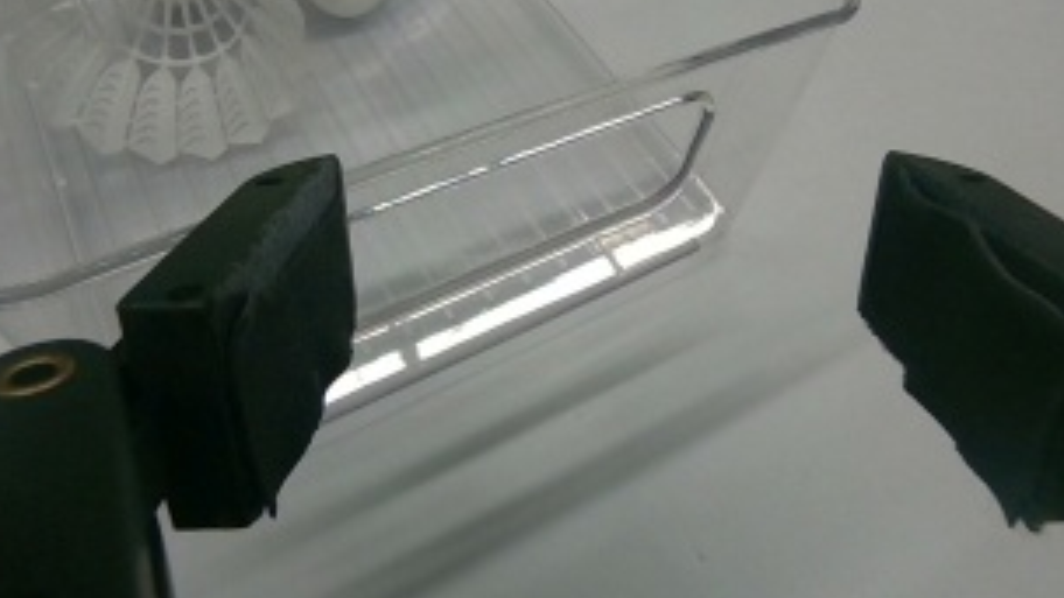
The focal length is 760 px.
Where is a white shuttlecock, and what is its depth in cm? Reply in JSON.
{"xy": [145, 22], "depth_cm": 21.0}
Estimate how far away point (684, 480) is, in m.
0.165
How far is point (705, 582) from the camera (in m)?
0.153
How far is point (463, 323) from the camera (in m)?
0.181
